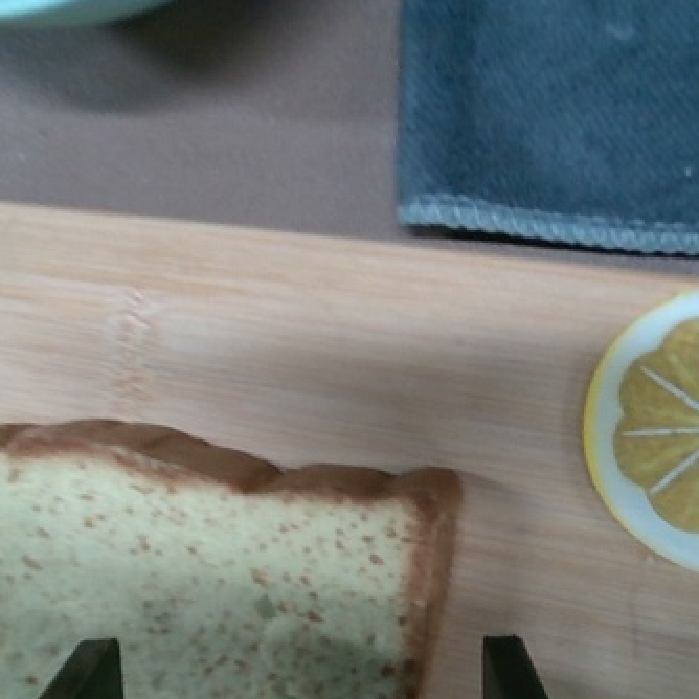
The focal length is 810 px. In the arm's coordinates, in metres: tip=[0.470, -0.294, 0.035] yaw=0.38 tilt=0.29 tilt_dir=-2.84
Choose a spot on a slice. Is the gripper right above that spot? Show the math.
Slice: pixel (271, 597)
Spot straight below the gripper: (316, 647)
Offset right in the picture ≈ -0.010 m
Offset up in the picture ≈ 0.010 m
Picture right, in the arm's axes = (cos(yaw), sin(yaw)) = (cos(0.38), sin(0.38)) = (0.929, 0.371)
Picture up, in the arm's axes = (-sin(yaw), cos(yaw)) = (-0.371, 0.929)
Move = offset right × picture right + offset up × picture up = -0.010 × (0.929, 0.371) + 0.010 × (-0.371, 0.929) = (-0.013, 0.006) m
Target = tip + move = (0.470, -0.294) + (-0.013, 0.006) = (0.457, -0.288) m
Distance to move = √((-0.013)² + 0.006²) = 0.014 m
Lined up (within 0.02 m)? 0.014 < 0.02, so yes
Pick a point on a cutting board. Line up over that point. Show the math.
Cutting board: pixel (289, 346)
Spot straight below the gripper: (316, 647)
Offset right in the picture ≈ -0.011 m
Offset up in the picture ≈ 0.062 m
Picture right, in the arm's axes = (cos(yaw), sin(yaw)) = (cos(0.38), sin(0.38)) = (0.929, 0.371)
Picture up, in the arm's axes = (-sin(yaw), cos(yaw)) = (-0.371, 0.929)
Move = offset right × picture right + offset up × picture up = -0.011 × (0.929, 0.371) + 0.062 × (-0.371, 0.929) = (-0.033, 0.054) m
Target = tip + move = (0.470, -0.294) + (-0.033, 0.054) = (0.437, -0.240) m
Distance to move = √((-0.033)² + 0.054²) = 0.063 m
Lined up already (within 0.02 m)? 0.063 ≥ 0.02, so no
